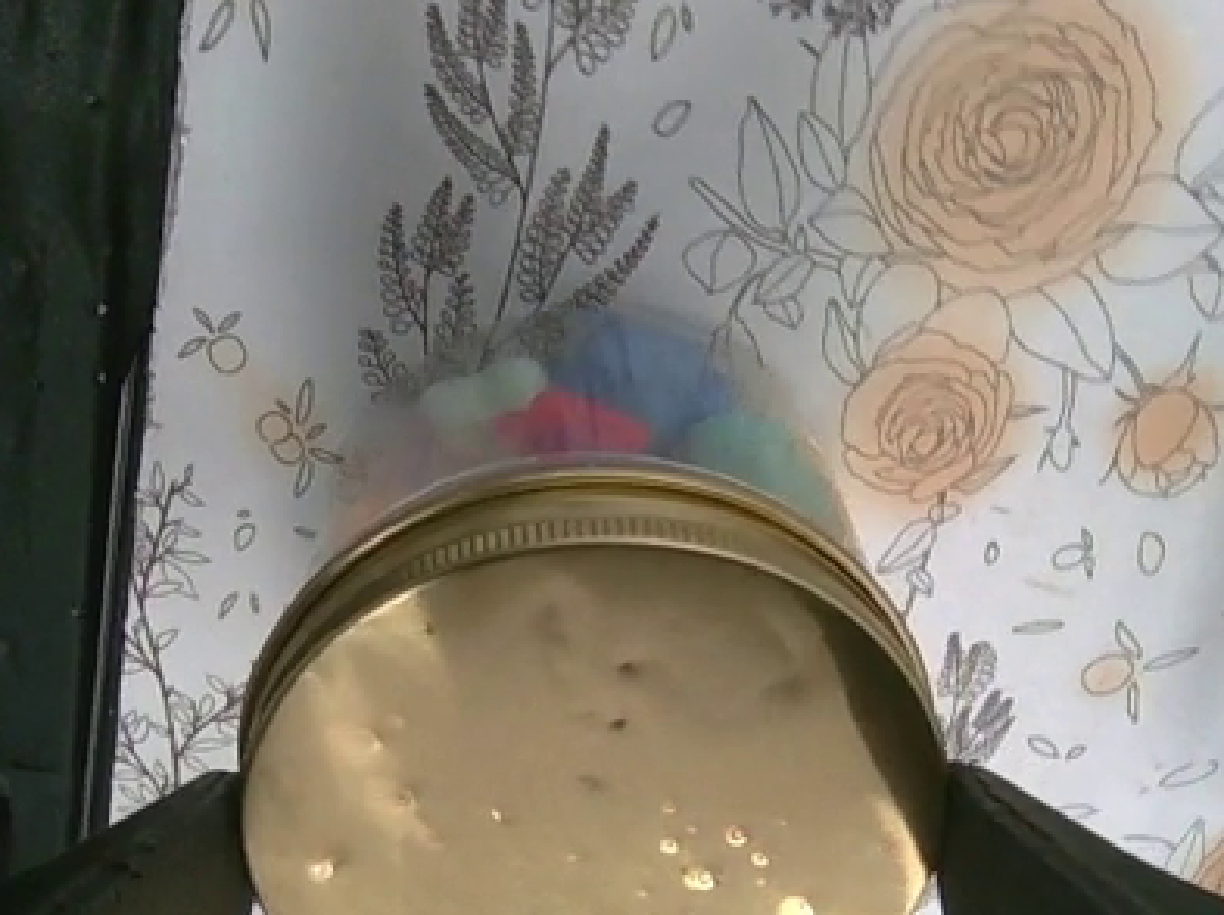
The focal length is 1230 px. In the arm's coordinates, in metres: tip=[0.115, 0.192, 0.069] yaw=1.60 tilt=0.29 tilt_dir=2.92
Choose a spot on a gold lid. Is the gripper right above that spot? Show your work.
Gold lid: pixel (590, 745)
Where the gripper would land: (597, 793)
Offset right in the picture: about -0.002 m
Offset up in the picture: about 0.015 m
Picture right, in the arm's axes = (cos(yaw), sin(yaw)) = (cos(1.60), sin(1.60)) = (-0.029, 1.000)
Picture up, in the arm's axes = (-sin(yaw), cos(yaw)) = (-1.000, -0.029)
Move = offset right * picture right + offset up * picture up = -0.002 * (-0.029, 1.000) + 0.015 * (-1.000, -0.029) = (-0.015, -0.002) m
Target = tip + move = (0.115, 0.192) + (-0.015, -0.002) = (0.100, 0.190) m
Distance to move = sqrt((-0.015)^2 + (-0.002)^2) = 0.015 m
Lined up (within 0.02 m)? 0.015 < 0.02, so yes
